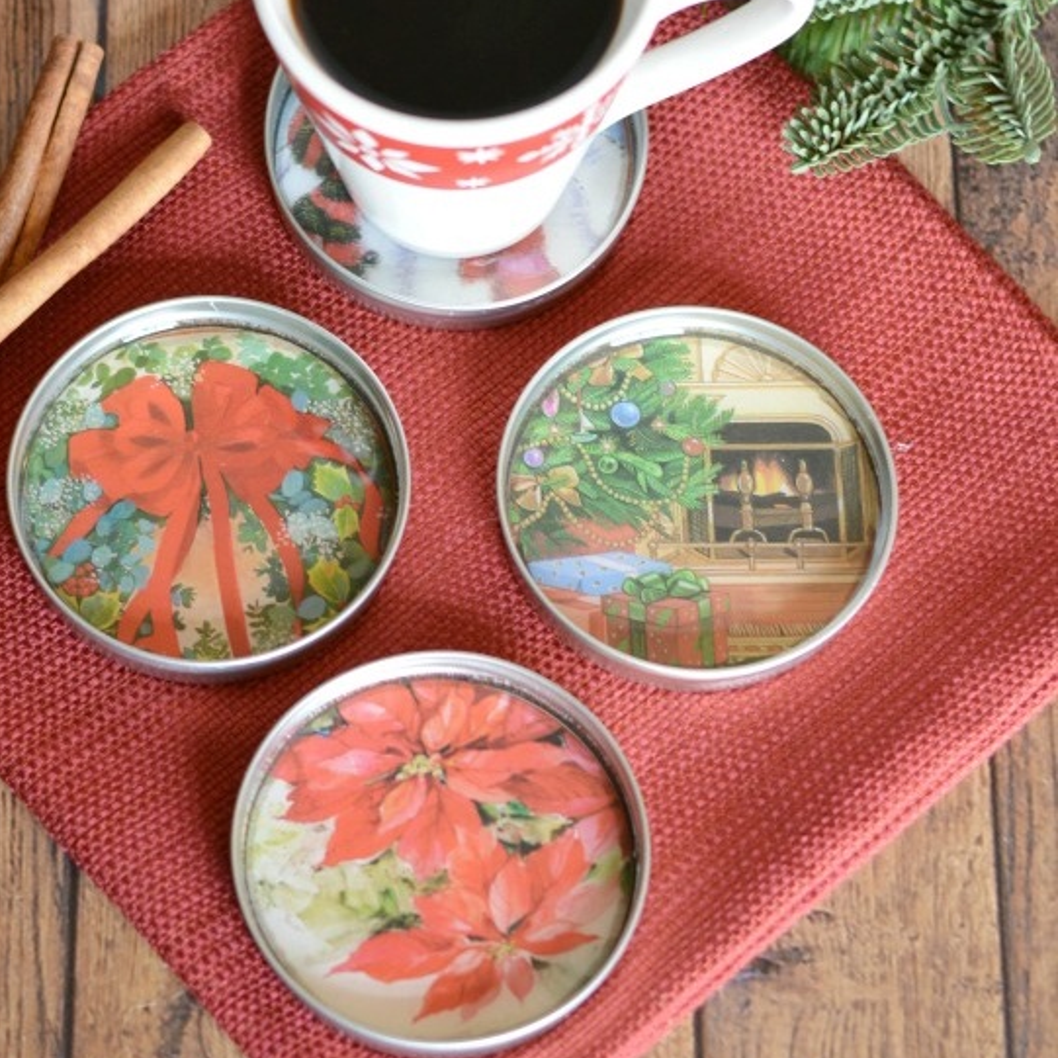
Give the depth of the white mug rim located at (439, 126) relative to the camera.
(A) 60.1 cm
(B) 35.4 cm
=> (A) 60.1 cm
dist the white coffee mug located at (546, 133) to the surface at (358, 853)?
(A) 16.1 cm
(B) 1.8 cm
(C) 3.8 cm
(D) 7.8 cm
=> (A) 16.1 cm
What's the z-distance of the white coffee mug located at (546, 133) from the camera?
(A) 61.0 cm
(B) 114.0 cm
(C) 213.0 cm
(D) 398.0 cm
=> (A) 61.0 cm
What distance separates the christmas tree and fireplace coaster located at (697, 495) from the camera?
(A) 67.0 cm
(B) 45.7 cm
=> (A) 67.0 cm
How far away does the surface at (640, 200) sit from the point where this was shot?
(A) 105.2 cm
(B) 70.3 cm
=> (B) 70.3 cm
Guess how far the surface at (358, 853) is from the lens.
(A) 116.3 cm
(B) 63.6 cm
(C) 19.0 cm
(D) 34.8 cm
=> (B) 63.6 cm
Need depth of the surface at (644, 419) from the camera.
(A) 166.4 cm
(B) 260.7 cm
(C) 106.1 cm
(D) 67.7 cm
=> (D) 67.7 cm
